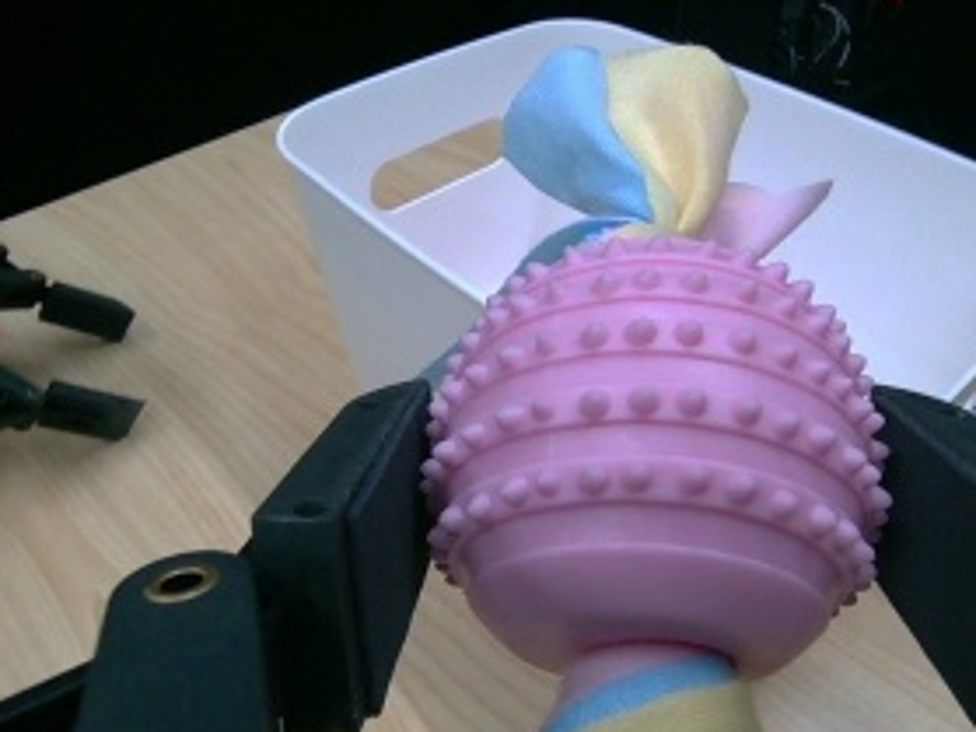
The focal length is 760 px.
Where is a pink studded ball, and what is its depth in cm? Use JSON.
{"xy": [652, 471], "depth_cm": 7.3}
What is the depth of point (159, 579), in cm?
6.4
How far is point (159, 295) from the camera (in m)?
0.450
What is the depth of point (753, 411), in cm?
7.6
